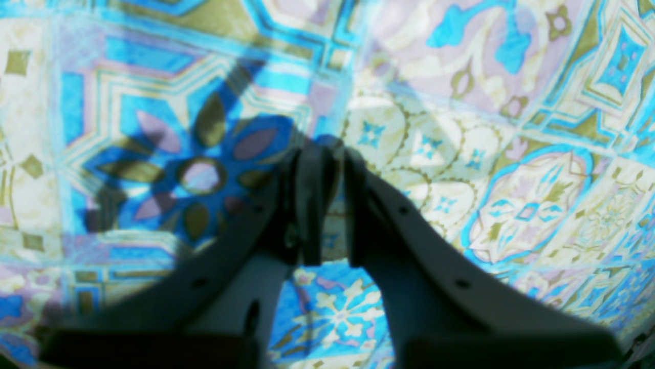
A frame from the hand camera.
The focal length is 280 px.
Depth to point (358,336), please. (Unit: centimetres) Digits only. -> 19.2
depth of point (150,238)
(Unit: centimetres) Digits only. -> 11.1
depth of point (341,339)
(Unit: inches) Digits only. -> 7.4
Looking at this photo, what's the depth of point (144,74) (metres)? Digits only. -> 0.082
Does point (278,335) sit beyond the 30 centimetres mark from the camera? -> nope
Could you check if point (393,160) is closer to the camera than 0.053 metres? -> nope
